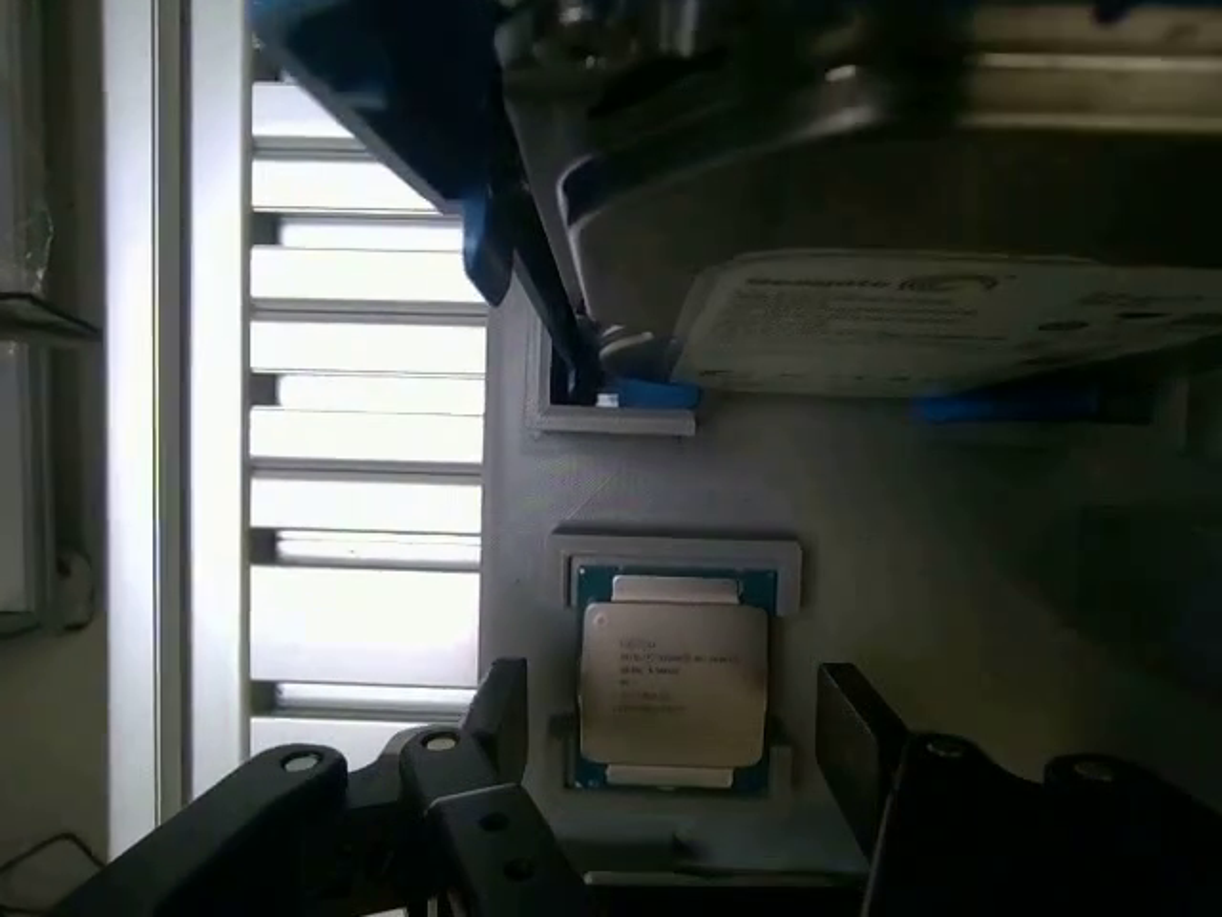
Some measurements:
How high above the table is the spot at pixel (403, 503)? 0 mm
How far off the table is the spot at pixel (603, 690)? 18 mm
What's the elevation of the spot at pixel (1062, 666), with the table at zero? 0 mm
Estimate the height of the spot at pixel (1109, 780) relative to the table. 88 mm
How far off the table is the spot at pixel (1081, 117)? 144 mm
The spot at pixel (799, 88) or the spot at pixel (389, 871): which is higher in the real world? The spot at pixel (799, 88)
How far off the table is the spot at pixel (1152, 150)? 142 mm
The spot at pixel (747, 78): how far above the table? 145 mm
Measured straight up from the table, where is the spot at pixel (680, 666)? 17 mm
